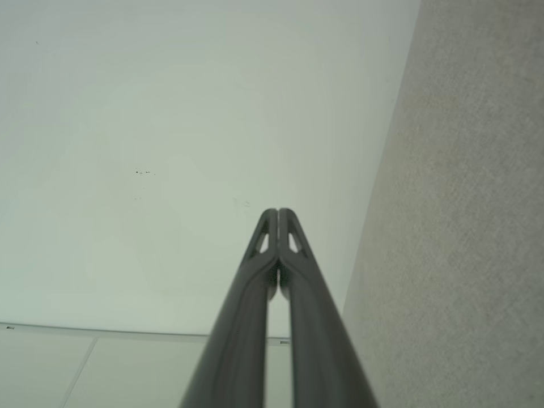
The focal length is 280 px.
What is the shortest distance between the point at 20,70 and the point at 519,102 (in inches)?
31.79

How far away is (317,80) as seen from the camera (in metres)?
0.523

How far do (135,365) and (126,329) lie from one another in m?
0.188

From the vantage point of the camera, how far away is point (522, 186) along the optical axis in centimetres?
15.3

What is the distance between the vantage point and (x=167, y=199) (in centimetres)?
72.6

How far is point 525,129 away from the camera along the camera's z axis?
0.494ft

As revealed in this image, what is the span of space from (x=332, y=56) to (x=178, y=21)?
28.3 cm

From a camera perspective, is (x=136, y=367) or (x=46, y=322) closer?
(x=136, y=367)

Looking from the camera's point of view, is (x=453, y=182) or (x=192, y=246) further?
(x=192, y=246)

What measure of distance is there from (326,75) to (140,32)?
0.352 meters

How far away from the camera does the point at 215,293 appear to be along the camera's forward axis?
0.961 m

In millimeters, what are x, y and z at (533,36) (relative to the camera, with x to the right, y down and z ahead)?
(147, -94, 144)

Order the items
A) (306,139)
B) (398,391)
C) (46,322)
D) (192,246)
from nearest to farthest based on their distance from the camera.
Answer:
(398,391), (306,139), (192,246), (46,322)

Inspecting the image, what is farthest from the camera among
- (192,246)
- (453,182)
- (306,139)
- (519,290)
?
(192,246)

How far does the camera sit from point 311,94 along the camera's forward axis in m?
0.540

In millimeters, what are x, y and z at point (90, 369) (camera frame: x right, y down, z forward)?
(-565, 516, 847)

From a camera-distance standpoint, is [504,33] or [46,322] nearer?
[504,33]

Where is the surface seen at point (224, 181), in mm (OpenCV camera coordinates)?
(-118, -57, 683)

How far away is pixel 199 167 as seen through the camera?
26.09 inches

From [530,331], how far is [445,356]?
0.096 metres

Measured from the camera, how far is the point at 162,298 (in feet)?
3.093

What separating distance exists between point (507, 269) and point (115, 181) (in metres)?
0.770

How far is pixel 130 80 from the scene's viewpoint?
0.550m
